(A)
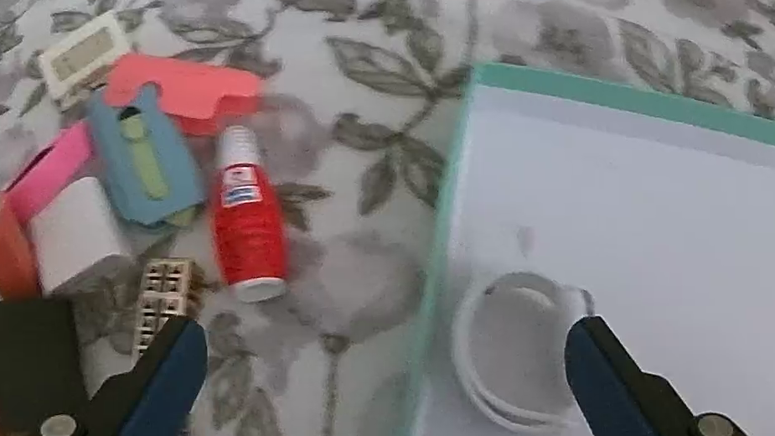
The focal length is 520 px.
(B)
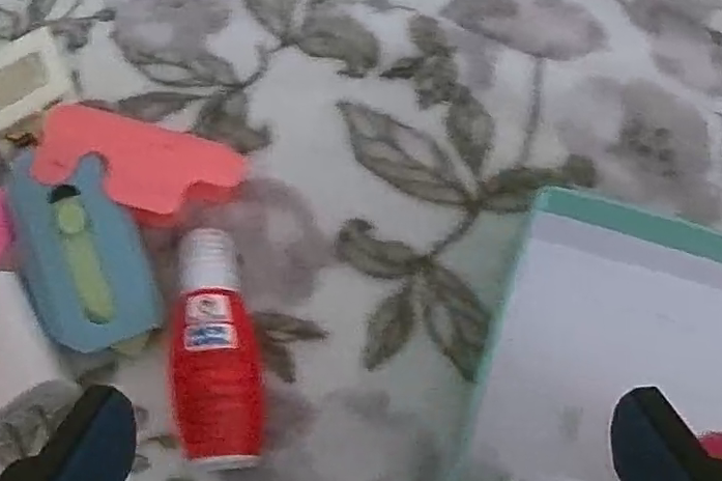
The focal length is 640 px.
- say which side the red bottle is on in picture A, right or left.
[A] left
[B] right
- A
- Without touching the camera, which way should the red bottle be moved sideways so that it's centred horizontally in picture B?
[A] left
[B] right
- B
